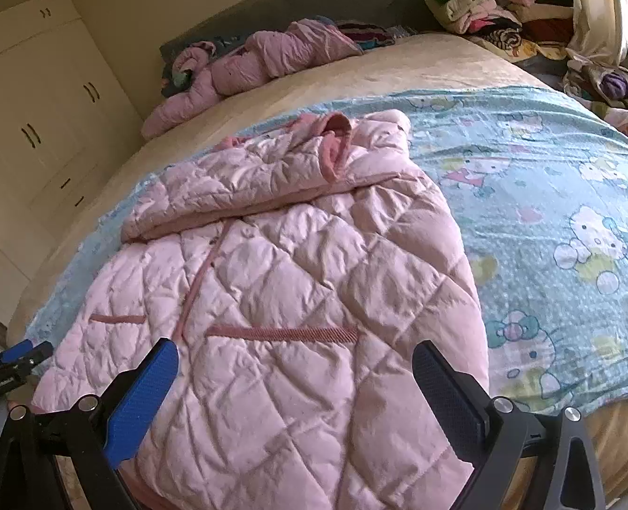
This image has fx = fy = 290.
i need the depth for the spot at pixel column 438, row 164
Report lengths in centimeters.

35.6 cm

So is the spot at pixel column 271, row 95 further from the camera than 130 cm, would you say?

No

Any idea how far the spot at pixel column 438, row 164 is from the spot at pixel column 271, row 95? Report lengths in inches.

35.6 in

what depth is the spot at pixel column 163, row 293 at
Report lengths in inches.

12.1 in

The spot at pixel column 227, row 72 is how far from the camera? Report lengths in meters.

1.264 m

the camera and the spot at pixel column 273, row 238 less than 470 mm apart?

Yes

